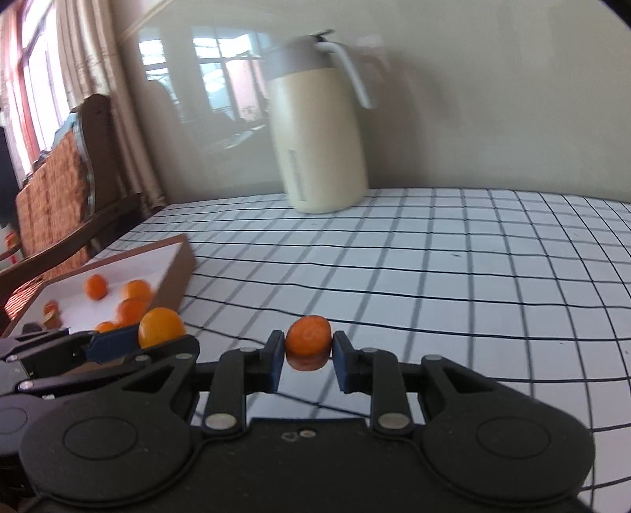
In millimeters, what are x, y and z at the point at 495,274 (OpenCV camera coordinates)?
(179, 6, 242)

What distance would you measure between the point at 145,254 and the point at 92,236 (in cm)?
37.5

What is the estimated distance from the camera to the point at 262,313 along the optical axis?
0.900 ft

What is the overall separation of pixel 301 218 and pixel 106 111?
0.690 m

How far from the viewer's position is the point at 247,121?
1.821 feet

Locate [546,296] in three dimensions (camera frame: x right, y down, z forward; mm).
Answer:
(211, 25, 199)

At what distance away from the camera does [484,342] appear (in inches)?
7.33

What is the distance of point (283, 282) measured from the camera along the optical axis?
31.1cm

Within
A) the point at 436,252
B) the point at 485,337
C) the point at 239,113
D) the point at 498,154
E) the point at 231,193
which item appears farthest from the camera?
the point at 231,193

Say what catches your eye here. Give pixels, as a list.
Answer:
- wooden chair (59,197)

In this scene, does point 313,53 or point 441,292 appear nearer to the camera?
point 441,292

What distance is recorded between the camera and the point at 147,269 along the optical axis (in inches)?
15.26

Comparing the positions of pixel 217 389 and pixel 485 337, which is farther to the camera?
pixel 485 337

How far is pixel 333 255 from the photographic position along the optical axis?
1.102 ft

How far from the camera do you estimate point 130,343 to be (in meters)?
0.160

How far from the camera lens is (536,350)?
0.162 m

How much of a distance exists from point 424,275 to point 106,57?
3.096 feet

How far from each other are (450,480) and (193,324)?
28.3cm
